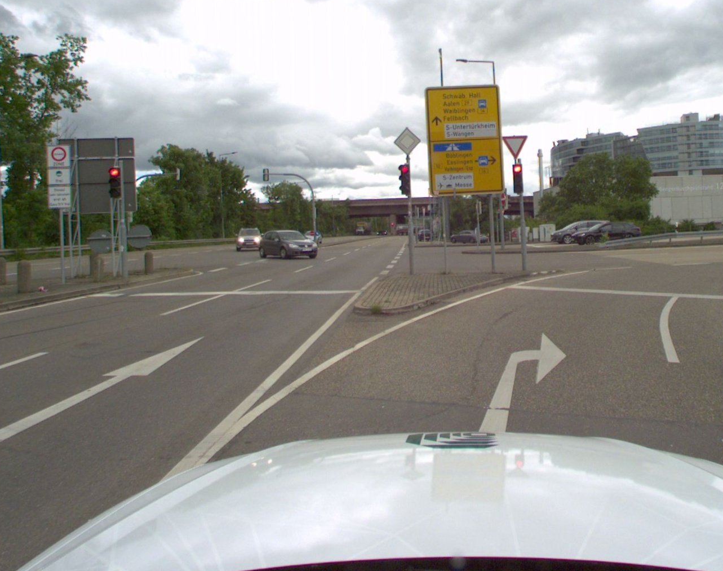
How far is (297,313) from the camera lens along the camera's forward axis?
1038cm

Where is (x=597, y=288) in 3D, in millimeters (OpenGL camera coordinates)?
(5353, -95, -11746)

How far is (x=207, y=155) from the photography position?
68.2 m

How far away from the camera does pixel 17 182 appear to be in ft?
123

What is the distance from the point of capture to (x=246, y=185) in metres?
76.6

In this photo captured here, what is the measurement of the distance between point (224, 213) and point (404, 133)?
57408 mm

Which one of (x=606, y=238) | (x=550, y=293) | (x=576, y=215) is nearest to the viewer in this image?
(x=550, y=293)

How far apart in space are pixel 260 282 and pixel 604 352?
11465 millimetres

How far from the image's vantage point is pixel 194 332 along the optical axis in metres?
8.82

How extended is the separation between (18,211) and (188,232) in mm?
21865

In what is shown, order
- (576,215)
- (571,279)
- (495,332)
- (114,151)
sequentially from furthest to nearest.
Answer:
(576,215) > (114,151) > (571,279) > (495,332)

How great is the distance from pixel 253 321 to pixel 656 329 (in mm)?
6367

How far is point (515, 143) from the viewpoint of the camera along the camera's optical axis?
16403 mm

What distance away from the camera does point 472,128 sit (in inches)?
621

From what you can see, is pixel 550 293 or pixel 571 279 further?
pixel 571 279

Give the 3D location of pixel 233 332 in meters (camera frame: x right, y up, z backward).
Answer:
(-1.86, -0.66, -8.79)

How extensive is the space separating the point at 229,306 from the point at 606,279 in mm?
9228

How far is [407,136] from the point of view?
16274 mm

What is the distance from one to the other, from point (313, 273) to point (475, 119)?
7.62 meters

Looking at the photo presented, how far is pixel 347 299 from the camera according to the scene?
39.3ft

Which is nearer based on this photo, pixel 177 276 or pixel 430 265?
pixel 177 276

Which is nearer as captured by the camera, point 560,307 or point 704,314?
point 704,314

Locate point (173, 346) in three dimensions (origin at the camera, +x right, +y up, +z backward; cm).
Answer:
(-241, -76, -786)
